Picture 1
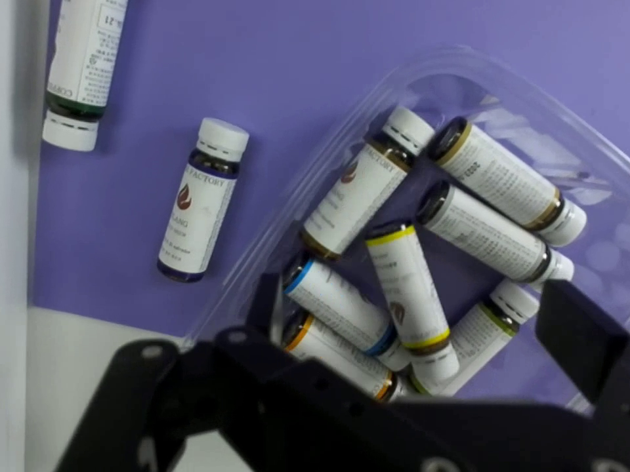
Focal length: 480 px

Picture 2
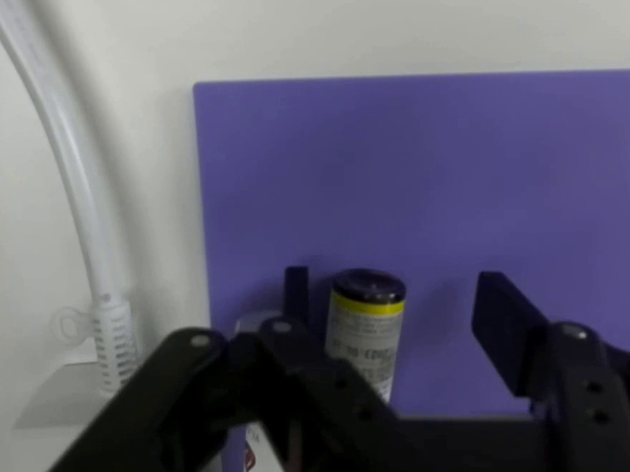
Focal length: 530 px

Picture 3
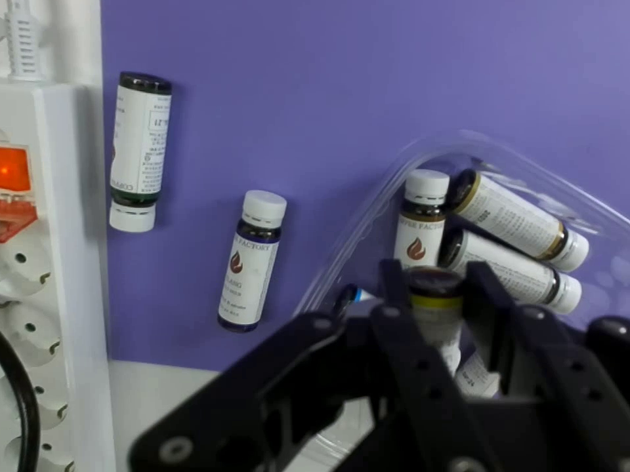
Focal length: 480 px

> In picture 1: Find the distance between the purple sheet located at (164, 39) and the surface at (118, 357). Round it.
17 cm
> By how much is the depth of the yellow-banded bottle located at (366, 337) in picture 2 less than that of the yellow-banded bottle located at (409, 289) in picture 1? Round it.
5 cm
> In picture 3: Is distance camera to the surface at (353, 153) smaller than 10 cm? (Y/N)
N
